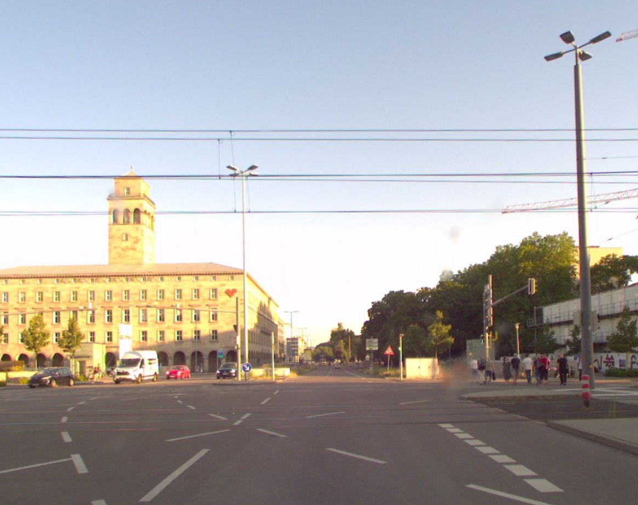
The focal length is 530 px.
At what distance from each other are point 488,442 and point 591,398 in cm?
999

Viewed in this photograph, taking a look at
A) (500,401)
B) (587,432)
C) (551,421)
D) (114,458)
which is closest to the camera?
(114,458)

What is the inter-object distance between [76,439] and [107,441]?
83cm

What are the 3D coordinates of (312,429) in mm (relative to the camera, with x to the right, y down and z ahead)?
(-125, 3492, 10147)

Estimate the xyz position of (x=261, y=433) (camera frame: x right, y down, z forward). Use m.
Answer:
(-1.12, 3.44, 9.79)

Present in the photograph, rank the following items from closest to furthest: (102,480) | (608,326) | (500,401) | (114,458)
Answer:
(102,480)
(114,458)
(500,401)
(608,326)

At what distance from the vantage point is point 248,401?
724 inches

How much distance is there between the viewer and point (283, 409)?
14.8 metres

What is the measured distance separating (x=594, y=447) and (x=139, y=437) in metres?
7.81

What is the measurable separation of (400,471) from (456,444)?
223 centimetres

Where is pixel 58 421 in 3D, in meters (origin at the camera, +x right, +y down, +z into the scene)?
(-6.54, 4.16, 12.81)

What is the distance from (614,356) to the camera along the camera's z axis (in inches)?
2007

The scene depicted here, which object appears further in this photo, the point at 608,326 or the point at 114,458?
the point at 608,326

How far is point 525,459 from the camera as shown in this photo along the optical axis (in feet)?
22.2

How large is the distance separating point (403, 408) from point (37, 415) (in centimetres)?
1049

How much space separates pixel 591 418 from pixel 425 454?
5.83m

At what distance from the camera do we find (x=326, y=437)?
30.2 feet

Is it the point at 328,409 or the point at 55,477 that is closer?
the point at 55,477

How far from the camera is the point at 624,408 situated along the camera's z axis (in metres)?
13.0

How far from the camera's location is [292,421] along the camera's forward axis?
461 inches

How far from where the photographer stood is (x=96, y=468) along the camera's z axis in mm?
6875

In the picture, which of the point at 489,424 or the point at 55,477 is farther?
the point at 489,424

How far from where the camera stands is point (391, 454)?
733 centimetres
